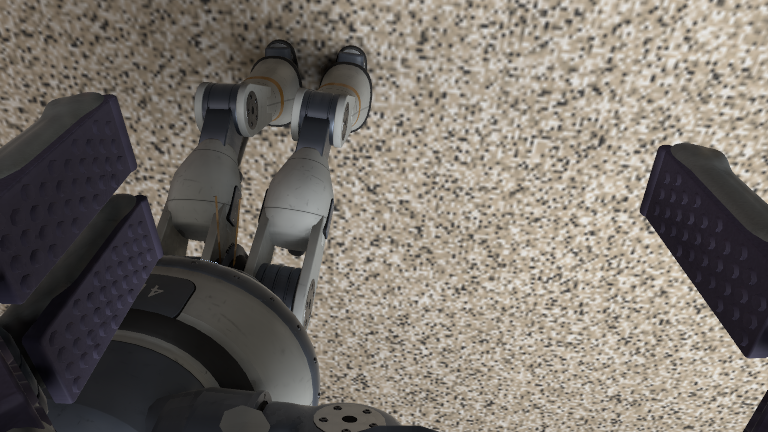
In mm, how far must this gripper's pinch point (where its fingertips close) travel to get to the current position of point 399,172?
1330

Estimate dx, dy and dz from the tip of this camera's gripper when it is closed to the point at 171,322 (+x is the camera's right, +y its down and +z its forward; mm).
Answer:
(-198, 107, 377)

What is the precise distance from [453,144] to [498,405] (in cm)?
101.0

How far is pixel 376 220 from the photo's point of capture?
1.546 meters

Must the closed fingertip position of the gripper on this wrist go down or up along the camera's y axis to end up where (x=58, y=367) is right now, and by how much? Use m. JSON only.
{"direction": "down", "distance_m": 0.037}

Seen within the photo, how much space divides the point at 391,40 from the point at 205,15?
1.427 feet

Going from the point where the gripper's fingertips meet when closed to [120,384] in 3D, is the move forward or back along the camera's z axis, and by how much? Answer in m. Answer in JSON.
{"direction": "forward", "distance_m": 0.307}

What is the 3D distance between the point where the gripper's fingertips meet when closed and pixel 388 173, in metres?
1.333

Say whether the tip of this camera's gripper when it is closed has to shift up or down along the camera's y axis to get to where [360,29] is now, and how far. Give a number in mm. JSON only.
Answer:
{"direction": "up", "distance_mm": 418}

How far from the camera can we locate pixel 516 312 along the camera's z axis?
1682 millimetres

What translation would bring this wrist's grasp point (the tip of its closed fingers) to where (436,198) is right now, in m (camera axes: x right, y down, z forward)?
(0.139, -0.038, 1.358)

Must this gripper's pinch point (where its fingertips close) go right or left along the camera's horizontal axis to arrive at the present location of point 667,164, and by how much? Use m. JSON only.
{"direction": "right", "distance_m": 0.061}

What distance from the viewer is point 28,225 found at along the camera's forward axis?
93mm

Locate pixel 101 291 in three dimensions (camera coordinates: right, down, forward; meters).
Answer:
(-0.059, 0.016, 0.115)

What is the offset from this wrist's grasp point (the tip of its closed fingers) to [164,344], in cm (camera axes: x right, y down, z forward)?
(-20.0, 12.5, 36.6)

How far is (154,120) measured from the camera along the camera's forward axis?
4.718 ft

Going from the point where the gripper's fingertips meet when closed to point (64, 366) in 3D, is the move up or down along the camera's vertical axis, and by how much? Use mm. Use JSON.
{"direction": "down", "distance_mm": 37}

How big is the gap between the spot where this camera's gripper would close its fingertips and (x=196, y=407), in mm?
364

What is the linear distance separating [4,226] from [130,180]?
160.1 centimetres

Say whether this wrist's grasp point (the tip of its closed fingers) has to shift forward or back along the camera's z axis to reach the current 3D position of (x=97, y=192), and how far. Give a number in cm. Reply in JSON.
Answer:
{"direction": "back", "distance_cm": 1.9}
